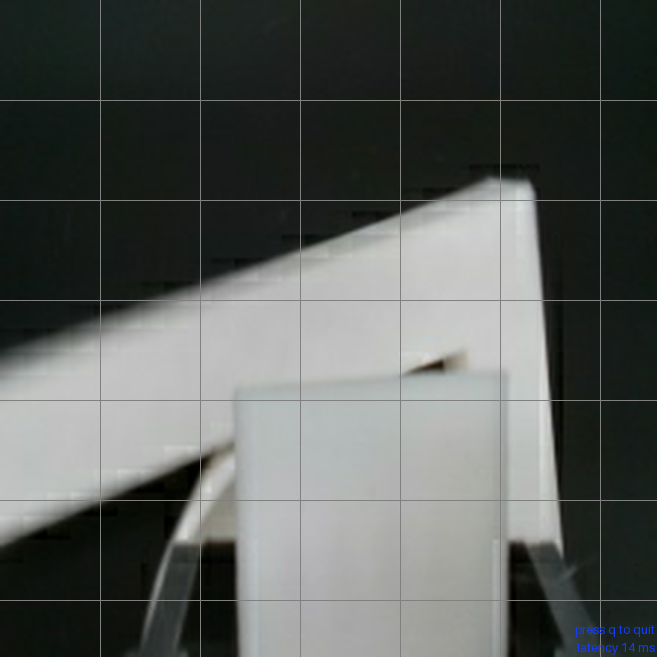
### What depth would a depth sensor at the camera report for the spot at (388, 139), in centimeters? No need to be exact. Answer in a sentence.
That's 14 cm.

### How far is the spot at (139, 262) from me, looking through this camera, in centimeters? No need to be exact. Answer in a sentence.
The spot at (139, 262) sits about 14 cm away.

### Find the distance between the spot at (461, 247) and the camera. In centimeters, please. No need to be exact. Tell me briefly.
Depth: 12 cm.

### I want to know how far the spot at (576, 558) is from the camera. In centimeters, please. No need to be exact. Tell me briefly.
Estimated at 16 cm.

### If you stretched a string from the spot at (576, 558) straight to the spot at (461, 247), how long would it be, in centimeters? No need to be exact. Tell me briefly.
Close to 9 cm.

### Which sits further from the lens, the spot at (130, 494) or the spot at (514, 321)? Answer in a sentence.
The spot at (130, 494) sits farther back.

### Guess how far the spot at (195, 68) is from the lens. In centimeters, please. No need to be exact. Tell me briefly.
Looks like 14 cm.

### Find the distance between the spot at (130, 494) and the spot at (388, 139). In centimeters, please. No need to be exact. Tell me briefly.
About 11 cm apart.

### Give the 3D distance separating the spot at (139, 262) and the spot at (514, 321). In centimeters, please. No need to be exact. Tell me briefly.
11 cm

